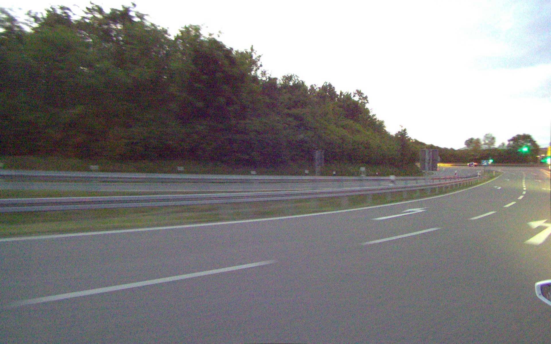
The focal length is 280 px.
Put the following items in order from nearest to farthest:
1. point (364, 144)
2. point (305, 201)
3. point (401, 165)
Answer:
point (305, 201), point (364, 144), point (401, 165)

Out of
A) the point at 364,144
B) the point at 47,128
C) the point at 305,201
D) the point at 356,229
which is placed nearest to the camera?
the point at 356,229

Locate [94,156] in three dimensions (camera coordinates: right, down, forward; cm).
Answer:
(-1365, -125, 2104)

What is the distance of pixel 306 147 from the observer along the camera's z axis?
105ft

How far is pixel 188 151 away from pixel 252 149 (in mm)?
6108

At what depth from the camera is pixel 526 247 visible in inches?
234

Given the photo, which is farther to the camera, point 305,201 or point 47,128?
point 47,128

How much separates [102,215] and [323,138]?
28566 mm

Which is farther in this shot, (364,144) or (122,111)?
(364,144)

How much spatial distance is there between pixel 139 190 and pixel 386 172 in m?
41.8

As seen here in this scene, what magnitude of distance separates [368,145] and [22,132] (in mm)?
40140

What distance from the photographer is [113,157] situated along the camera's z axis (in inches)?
826

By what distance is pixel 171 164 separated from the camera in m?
22.6

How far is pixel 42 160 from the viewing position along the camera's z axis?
19206mm

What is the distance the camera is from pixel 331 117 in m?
45.4

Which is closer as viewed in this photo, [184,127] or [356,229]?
[356,229]

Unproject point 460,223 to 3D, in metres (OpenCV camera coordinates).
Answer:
(5.68, 1.47, 8.79)

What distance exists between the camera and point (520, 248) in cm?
590

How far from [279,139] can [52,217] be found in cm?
2250

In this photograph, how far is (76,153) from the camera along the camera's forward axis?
20.5 m

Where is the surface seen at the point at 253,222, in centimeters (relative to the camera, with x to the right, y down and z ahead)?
(-72, 140, 846)

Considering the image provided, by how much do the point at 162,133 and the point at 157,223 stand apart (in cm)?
1544

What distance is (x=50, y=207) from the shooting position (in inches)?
279
